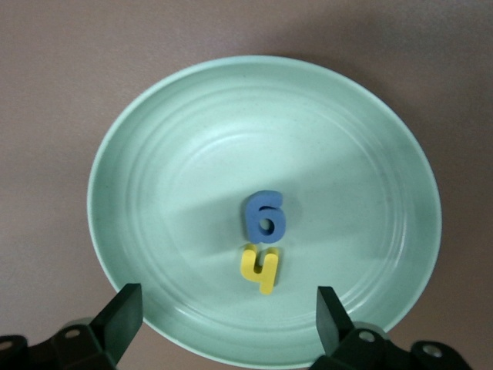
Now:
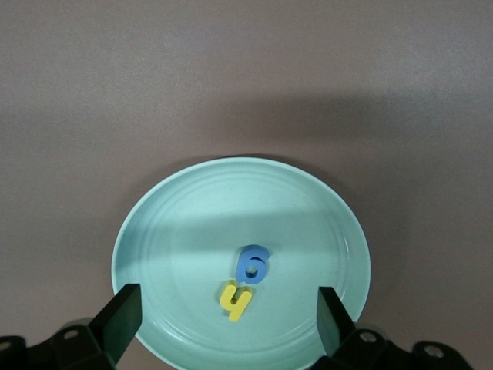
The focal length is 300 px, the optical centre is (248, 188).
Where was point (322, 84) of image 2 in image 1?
out of view
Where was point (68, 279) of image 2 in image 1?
[80, 281]
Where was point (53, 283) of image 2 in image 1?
[69, 288]
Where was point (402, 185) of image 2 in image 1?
[462, 32]
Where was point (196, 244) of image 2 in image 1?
[190, 209]
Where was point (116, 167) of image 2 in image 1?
[71, 142]
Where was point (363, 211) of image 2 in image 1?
[406, 97]
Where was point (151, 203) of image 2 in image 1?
[110, 170]
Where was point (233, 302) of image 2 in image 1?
[257, 271]
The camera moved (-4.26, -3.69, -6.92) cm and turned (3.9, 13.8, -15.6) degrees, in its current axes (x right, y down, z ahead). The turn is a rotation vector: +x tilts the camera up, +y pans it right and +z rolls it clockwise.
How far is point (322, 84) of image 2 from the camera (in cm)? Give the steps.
Same point in image 1: out of view, so can't triangulate
Depth ~ 21.6 cm
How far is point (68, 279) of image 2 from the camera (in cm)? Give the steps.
Same point in image 1: (80, 281)
Lens distortion: small
Without the rotation = (80, 281) rotated by (-3.9, -13.8, 15.6) degrees = (-65, 254)
Parallax in x = -65 - 68 = -133 px
Pixels from centre = -65 - 248 = -313 px
Depth = (focal length * move right - pixels from centre * move ahead) / parallax = (300 * (-4.26) - (-313) * (-6.92)) / (-133) = (-1278 - 2165.96) / (-133) = -3443.96 / (-133) = 25.9 cm
